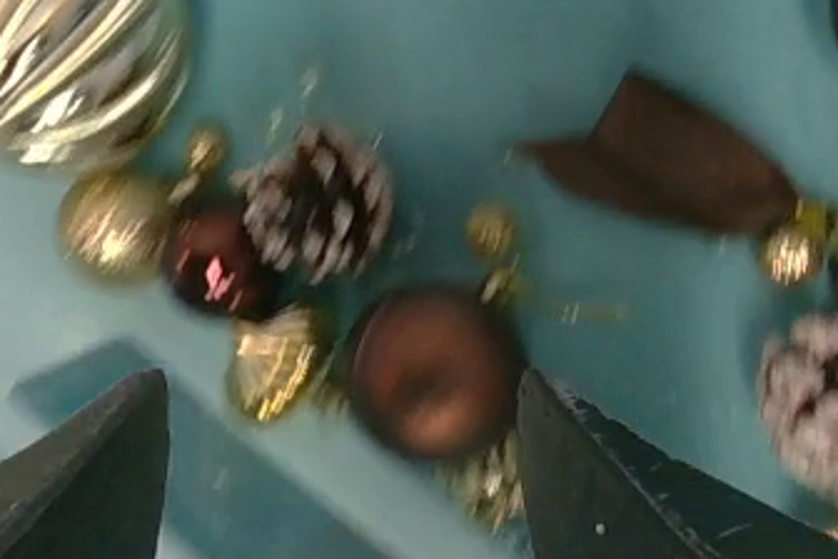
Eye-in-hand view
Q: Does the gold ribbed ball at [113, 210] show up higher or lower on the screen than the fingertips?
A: higher
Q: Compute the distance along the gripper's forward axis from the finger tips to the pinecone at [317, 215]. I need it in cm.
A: 9.1
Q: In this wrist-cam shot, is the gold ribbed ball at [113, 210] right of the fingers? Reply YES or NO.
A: NO
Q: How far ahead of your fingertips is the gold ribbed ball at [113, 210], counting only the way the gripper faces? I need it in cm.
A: 11.6
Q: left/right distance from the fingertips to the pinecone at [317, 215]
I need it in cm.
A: 0.6 left
